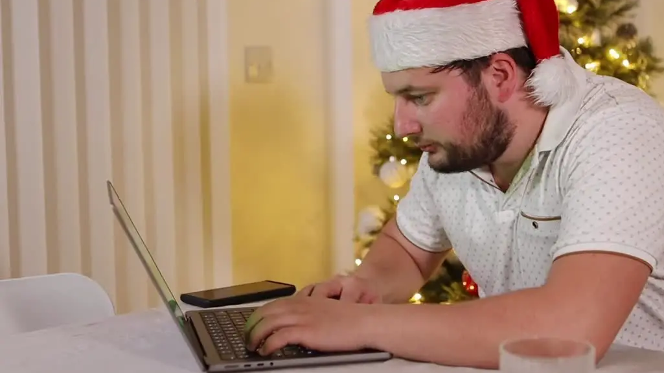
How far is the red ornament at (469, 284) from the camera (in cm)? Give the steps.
Edge pixels: (462, 273), (478, 295)
Physical size across the line of sight ≈ 8.1 cm
Size in pixels = √((478 − 462)² + (295 − 273)²) = 27 px
Focal length ≈ 870 px
Depth = focal length × physical size ÷ size in pixels = 870 × 8.1 ÷ 27 = 261.0 cm
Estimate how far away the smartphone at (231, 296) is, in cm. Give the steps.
Edge pixels: (185, 303), (294, 285)
Physical size across the line of sight ≈ 19.1 cm
Size in pixels = √((294 − 185)² + (303 − 285)²) = 110 px
Depth = focal length × physical size ÷ size in pixels = 870 × 19.1 ÷ 110 = 151.1 cm
